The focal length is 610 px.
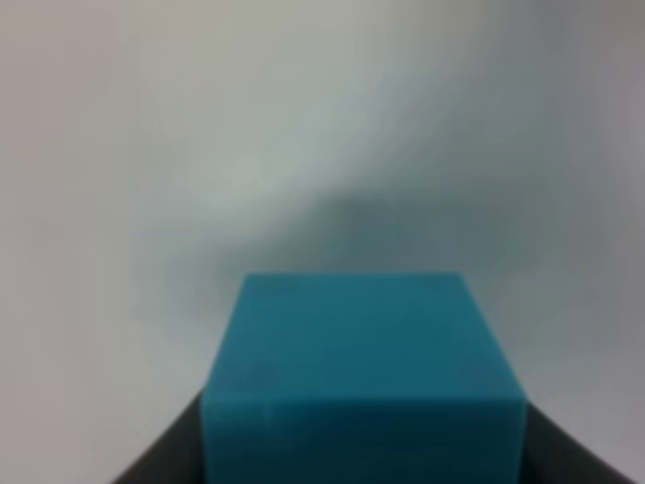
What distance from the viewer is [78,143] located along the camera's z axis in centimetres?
14.2

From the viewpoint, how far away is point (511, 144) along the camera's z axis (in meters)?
0.133

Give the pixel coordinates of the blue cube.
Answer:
(363, 353)

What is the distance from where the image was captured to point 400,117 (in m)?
0.134

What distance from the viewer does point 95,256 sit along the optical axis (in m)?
0.147

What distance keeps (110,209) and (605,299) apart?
0.379 feet

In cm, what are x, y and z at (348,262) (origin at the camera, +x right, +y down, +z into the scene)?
(0.7, 0.4, 14.4)

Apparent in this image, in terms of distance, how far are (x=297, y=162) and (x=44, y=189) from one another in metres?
0.061

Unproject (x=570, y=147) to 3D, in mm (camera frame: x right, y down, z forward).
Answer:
(54, -21, 132)

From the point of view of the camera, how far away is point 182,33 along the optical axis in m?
0.135

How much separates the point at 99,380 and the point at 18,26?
8.6 cm

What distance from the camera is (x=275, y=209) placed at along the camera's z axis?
14.1 centimetres

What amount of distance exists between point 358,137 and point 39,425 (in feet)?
0.361

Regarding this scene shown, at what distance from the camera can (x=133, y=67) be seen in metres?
0.138

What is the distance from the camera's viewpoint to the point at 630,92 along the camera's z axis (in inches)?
5.05
